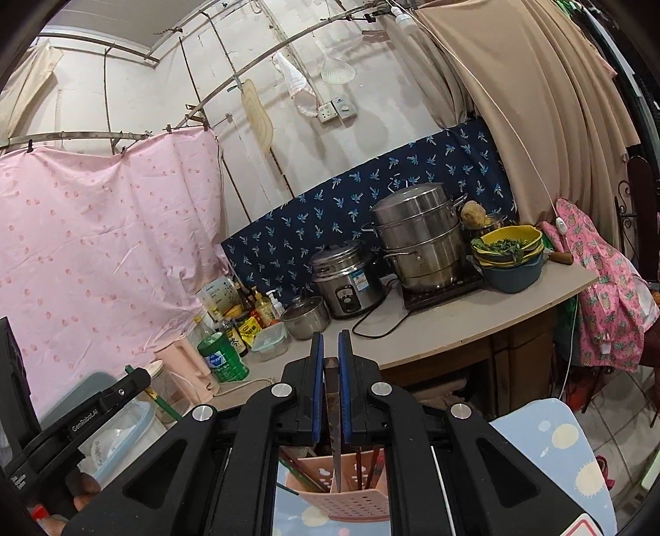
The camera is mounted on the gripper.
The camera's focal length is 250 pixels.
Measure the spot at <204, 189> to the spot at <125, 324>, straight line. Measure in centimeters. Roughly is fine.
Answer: about 79 cm
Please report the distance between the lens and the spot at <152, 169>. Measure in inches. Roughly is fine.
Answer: about 35 in
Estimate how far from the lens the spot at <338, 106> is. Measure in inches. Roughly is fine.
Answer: about 40 in
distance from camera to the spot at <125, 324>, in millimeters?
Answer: about 663 mm
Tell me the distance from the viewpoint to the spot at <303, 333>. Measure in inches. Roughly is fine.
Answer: about 38 in
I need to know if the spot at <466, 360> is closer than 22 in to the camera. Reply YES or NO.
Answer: NO
